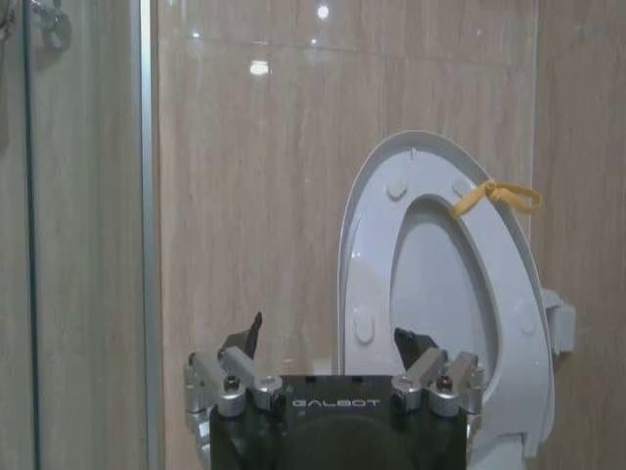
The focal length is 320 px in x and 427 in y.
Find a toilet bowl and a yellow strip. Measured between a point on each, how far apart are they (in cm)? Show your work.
Toilet bowl: at (424, 271), depth ≈ 63.0 cm
Yellow strip: at (512, 195), depth ≈ 60.9 cm
Gap in the image plane ≈ 19.7 cm
Depth gap = 63.0 - 60.9 = 2.1 cm
Distance = √(gap in the image plane² + depth gap²) = √(19.7² + 2.1²) = 19.8 cm
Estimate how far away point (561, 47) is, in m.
0.877
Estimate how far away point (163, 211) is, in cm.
81.3
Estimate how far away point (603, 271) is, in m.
0.762
